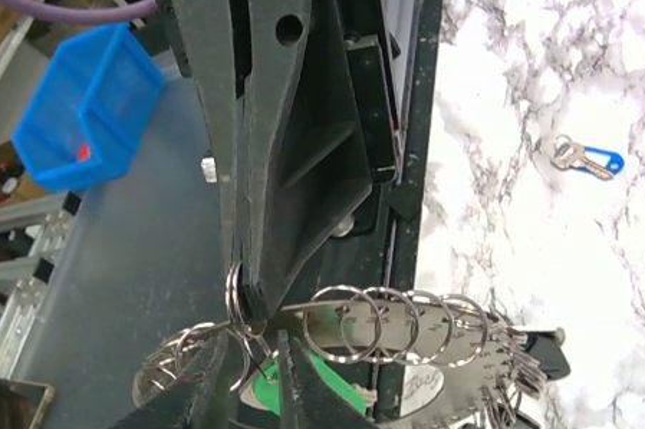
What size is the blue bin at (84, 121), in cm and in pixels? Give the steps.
True size ≈ 26.1 cm
Edges: (51, 190), (130, 35)
Size in pixels = √((130 - 51)² + (190 - 35)²) = 174 px
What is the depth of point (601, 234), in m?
0.426
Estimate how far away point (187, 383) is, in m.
0.107
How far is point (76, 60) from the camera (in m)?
0.909
